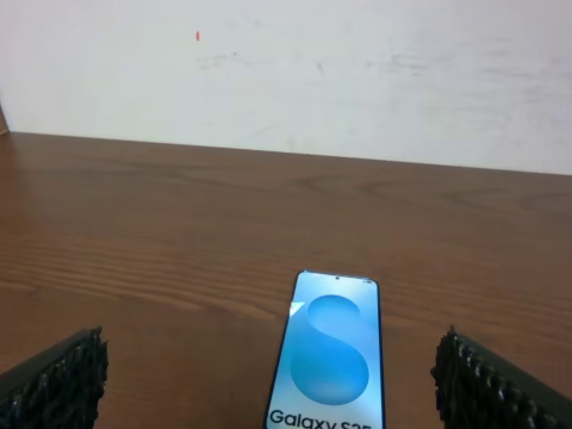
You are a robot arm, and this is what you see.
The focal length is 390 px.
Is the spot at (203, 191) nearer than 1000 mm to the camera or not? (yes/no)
Yes

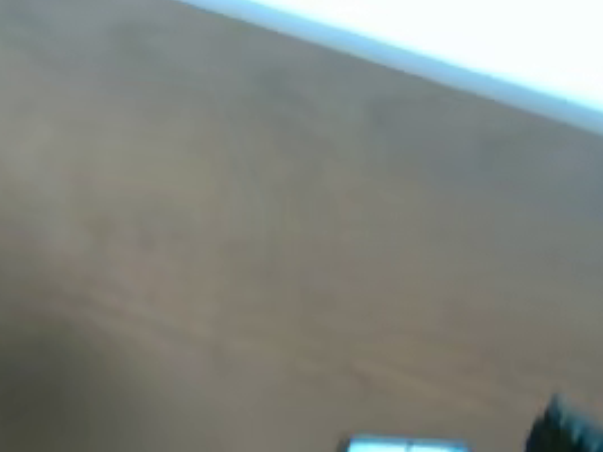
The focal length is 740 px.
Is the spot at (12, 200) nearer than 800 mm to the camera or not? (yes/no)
Yes

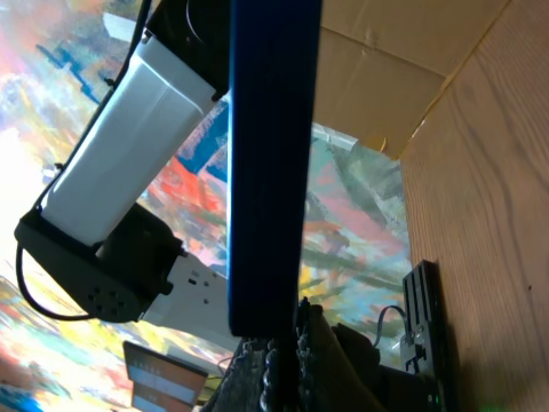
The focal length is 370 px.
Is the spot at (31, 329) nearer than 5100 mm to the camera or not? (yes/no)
Yes

